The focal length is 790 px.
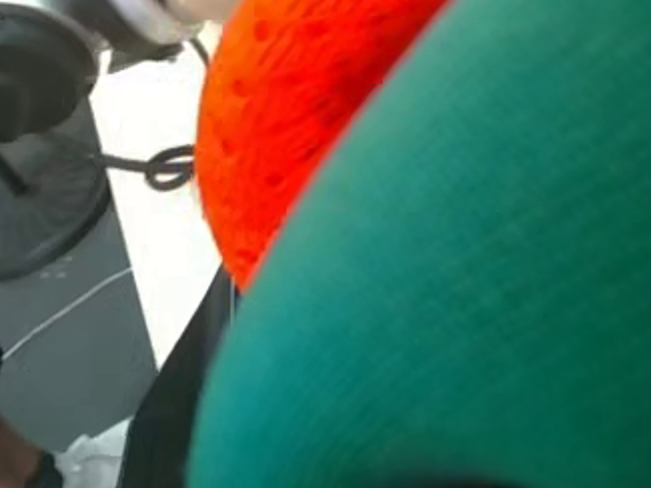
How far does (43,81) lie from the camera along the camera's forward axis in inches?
9.92

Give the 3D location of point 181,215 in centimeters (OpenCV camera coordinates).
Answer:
(-7.3, -1.5, 39.9)

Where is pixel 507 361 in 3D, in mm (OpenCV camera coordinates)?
(11, 7, 49)

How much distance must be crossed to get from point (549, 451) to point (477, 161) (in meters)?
0.019

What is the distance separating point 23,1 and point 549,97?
0.748ft

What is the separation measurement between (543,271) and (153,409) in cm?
3.6

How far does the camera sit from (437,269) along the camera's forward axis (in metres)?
0.049

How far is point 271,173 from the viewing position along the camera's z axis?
0.064 m

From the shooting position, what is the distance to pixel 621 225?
0.047 m

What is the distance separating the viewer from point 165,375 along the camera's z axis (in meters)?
0.070

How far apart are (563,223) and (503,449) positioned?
0.015 metres

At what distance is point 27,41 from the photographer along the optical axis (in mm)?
239

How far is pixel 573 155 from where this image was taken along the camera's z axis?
47 millimetres

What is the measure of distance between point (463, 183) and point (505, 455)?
0.058ft

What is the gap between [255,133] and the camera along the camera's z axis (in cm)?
6.2

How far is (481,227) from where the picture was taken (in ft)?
0.157

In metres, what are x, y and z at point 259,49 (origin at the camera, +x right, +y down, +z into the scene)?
(-0.005, -0.015, 0.059)
